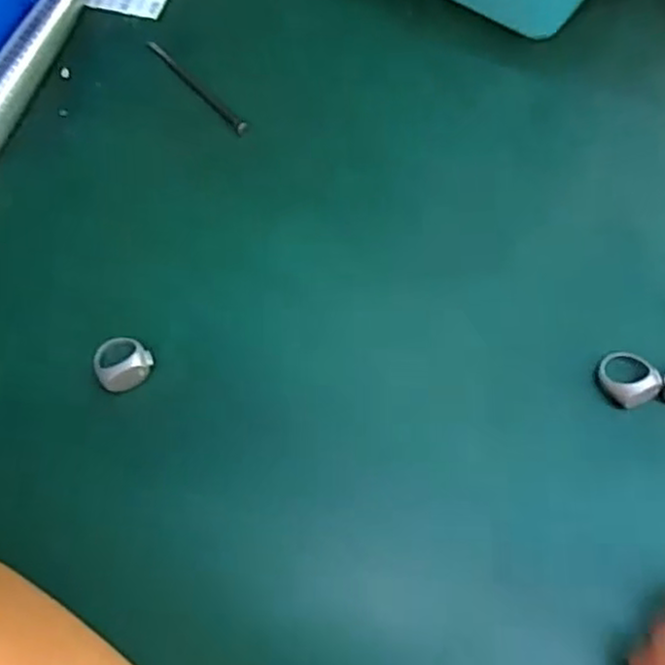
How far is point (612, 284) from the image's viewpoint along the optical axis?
0.30 meters

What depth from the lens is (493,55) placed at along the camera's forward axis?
0.35 metres

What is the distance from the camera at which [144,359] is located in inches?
11.17

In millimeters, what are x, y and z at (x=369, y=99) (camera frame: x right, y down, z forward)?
(18, -113, 344)

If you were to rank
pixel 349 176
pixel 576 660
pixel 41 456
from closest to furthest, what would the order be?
pixel 576 660 → pixel 41 456 → pixel 349 176

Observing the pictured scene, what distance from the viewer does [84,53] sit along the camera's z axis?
35.8 centimetres

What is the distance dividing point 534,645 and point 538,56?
269 mm

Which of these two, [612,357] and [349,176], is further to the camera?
[349,176]

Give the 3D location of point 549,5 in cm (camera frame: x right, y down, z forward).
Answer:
(10.1, -15.3, 33.1)

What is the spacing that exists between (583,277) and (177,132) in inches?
7.71

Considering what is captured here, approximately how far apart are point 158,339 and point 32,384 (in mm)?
53

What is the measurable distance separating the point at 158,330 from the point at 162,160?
86 millimetres

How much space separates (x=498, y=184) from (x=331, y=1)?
139mm

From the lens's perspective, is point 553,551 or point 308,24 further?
point 308,24

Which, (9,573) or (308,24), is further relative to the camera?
(308,24)

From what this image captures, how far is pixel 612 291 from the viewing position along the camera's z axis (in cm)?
29.7

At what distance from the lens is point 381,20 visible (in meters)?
0.36

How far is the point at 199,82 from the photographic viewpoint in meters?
0.35

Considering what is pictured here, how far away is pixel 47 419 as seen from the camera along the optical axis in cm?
27.8

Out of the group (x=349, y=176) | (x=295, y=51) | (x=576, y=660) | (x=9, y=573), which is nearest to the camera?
(x=9, y=573)

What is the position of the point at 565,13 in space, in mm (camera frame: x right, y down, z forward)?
(111, -152, 338)

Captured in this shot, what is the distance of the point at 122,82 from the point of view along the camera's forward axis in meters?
0.35

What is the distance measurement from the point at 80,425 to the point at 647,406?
224 millimetres
